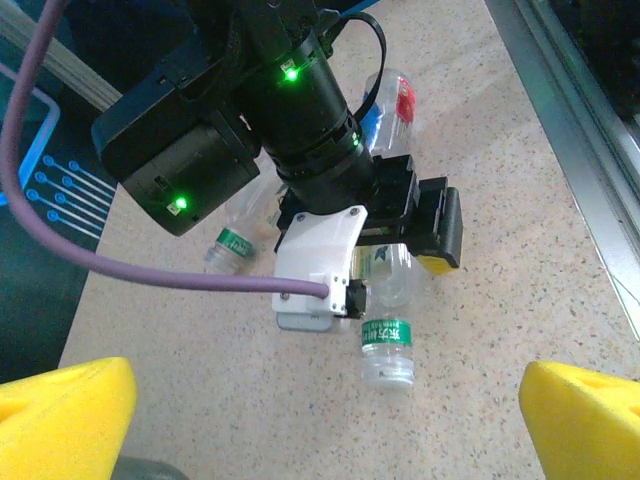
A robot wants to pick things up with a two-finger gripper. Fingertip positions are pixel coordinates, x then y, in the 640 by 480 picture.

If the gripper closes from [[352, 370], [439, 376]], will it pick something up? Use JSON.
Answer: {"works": true}

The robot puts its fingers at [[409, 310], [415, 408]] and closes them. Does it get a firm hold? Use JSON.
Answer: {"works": false, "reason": "blocked"}

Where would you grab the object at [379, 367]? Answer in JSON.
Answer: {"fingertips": [[349, 359], [444, 348]]}

